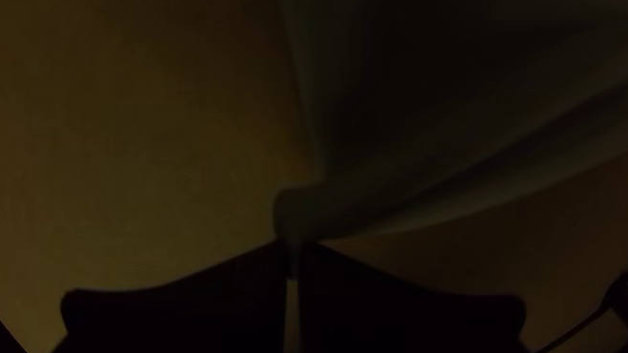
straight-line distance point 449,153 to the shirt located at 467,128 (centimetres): 1.4
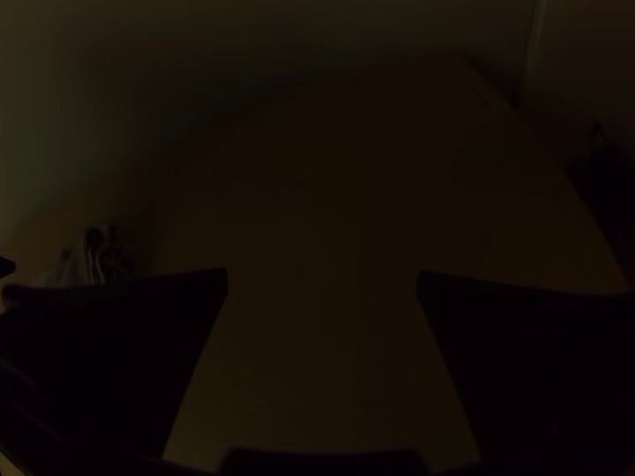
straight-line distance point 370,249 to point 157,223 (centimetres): 26.4
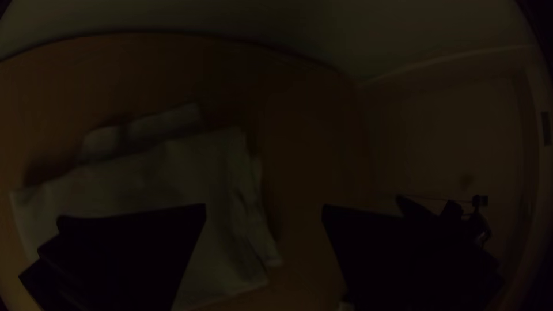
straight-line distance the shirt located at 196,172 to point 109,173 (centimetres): 10.7
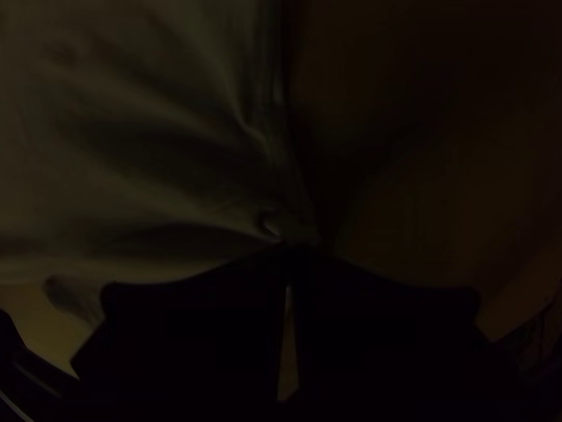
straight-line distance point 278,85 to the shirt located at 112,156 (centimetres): 9.8
